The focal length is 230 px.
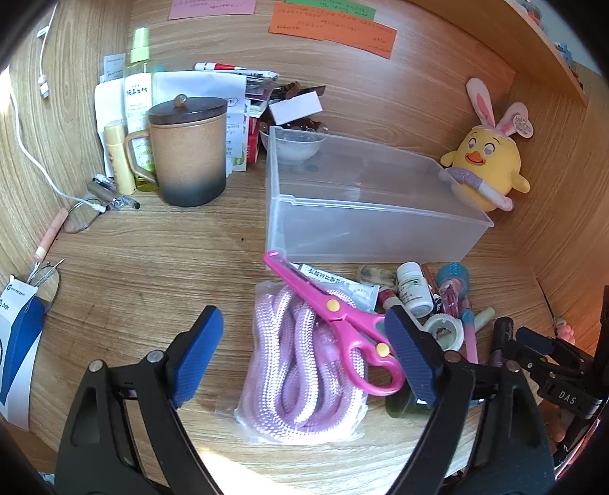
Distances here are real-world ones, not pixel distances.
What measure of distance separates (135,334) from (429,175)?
422 millimetres

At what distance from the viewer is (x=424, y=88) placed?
0.327 m

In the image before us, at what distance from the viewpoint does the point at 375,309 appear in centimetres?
19.4

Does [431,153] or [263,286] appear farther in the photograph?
[431,153]

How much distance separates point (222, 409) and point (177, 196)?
0.215m

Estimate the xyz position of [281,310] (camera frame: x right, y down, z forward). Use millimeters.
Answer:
(-15, 43, 153)

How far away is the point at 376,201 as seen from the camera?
1.060ft

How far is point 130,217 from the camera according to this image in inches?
8.68

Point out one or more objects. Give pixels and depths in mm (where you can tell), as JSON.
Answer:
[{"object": "white pill bottle", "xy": [413, 291], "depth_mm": 185}, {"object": "lidded brown mug", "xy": [188, 152], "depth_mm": 199}, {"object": "bagged pink rope", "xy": [301, 366]}, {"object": "blue-white box", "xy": [19, 343]}, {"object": "spray bottle", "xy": [137, 88], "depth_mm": 160}, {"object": "clear plastic bin", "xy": [365, 213]}]

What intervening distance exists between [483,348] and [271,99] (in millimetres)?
422

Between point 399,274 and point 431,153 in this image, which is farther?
point 431,153

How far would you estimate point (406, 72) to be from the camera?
30.8 centimetres

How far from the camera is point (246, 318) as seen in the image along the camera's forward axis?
6.78 inches

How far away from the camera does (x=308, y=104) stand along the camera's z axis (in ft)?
0.961

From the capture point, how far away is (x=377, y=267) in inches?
9.16

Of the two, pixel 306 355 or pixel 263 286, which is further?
pixel 263 286

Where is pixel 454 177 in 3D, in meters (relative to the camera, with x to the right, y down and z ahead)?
(0.280, -0.128, 0.357)

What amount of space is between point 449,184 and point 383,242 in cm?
17.6
